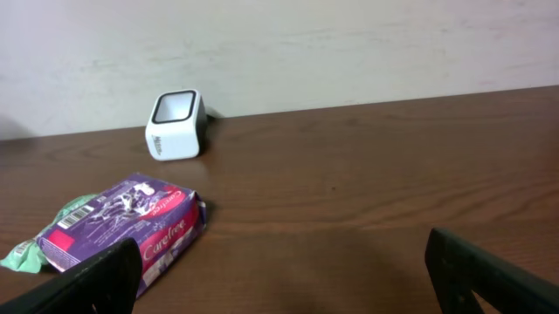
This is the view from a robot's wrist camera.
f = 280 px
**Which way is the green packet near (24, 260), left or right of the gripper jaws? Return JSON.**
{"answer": "left"}

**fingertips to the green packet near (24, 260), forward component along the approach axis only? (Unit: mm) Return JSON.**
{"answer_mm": 157}

